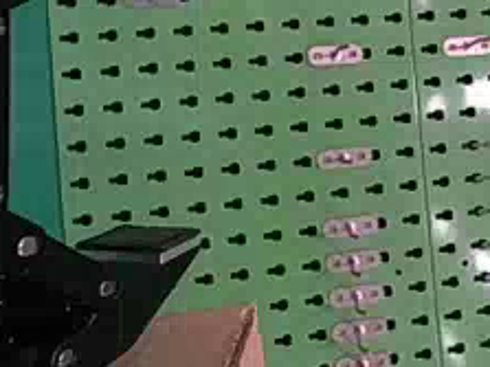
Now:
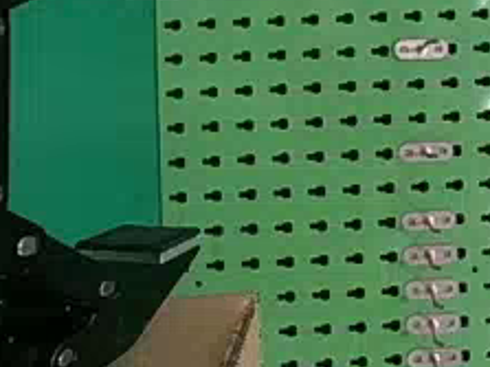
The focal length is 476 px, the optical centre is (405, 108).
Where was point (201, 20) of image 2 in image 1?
[101, 32]
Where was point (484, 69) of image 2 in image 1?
[399, 72]
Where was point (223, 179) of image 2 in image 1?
[131, 197]
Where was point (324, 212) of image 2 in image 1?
[242, 224]
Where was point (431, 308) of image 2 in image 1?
[356, 315]
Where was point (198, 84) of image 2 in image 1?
[101, 99]
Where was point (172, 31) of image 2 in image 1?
[69, 45]
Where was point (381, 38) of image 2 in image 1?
[294, 45]
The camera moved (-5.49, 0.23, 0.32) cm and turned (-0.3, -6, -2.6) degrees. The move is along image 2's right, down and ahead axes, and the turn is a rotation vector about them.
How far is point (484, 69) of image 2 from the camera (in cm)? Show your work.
Same point in image 1: (399, 72)
Lens distortion: small
With the camera's turn undone = (399, 72) rotated by (0.3, 6, 2.6) degrees = (451, 70)
Shift in x = 451 - 484 = -33 px
Pixels from centre = 451 - 405 = 46 px
Depth = (focal length * move right - pixels from centre * move ahead) / shift = (476 * (-5.49) - 46 * 0.32) / (-33) = (-2613.24 - 14.72) / (-33) = -2627.96 / (-33) = 79.6 cm
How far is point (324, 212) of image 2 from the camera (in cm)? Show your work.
Same point in image 1: (242, 224)
Lens distortion: small
With the camera's turn undone = (242, 224) rotated by (0.3, 6, 2.6) degrees = (291, 212)
Shift in x = 291 - 324 = -33 px
Pixels from centre = 291 - 405 = -114 px
Depth = (focal length * move right - pixels from centre * move ahead) / shift = (476 * (-5.49) - (-114) * 0.32) / (-33) = (-2613.24 - (-36.48)) / (-33) = -2576.76 / (-33) = 78.1 cm
